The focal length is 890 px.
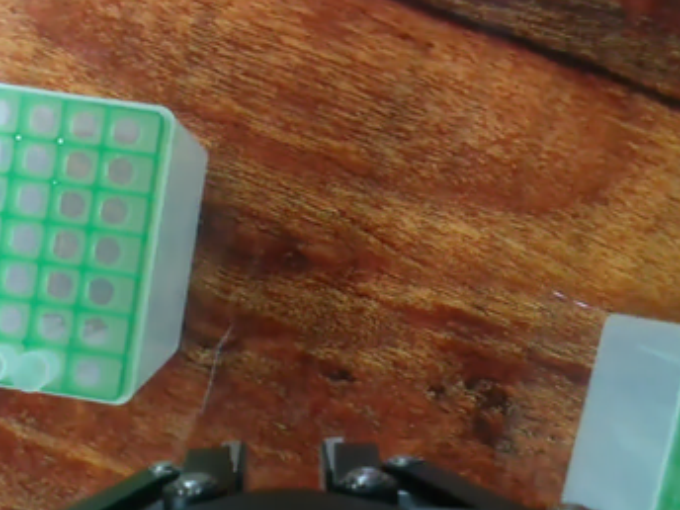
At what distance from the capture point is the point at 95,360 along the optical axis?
36.6 centimetres

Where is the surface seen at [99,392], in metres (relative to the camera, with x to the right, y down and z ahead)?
(-0.099, 0.056, 0.366)

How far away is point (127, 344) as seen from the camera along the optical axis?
14.49 inches

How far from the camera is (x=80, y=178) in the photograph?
36.3cm

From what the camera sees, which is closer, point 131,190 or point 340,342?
point 131,190

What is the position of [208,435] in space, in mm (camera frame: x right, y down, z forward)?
(-74, 102, 505)

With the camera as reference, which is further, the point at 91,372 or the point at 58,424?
the point at 58,424

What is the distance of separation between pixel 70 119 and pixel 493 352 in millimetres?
269

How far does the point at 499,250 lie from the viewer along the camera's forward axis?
1.662ft

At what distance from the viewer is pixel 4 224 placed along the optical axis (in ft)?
1.194

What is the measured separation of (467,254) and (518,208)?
3.8 centimetres

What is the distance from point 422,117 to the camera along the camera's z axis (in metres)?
0.503

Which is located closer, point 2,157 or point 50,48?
point 2,157

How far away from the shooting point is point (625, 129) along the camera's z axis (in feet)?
1.664

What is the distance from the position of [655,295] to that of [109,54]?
335 mm

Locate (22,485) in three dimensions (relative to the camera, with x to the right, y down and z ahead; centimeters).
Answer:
(-17.8, 12.9, 50.2)

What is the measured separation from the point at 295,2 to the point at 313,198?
0.366 ft

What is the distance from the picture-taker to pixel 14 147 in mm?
363

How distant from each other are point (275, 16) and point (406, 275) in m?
0.164

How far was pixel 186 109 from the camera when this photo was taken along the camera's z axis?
49.9 centimetres

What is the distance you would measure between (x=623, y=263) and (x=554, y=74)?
0.371 feet
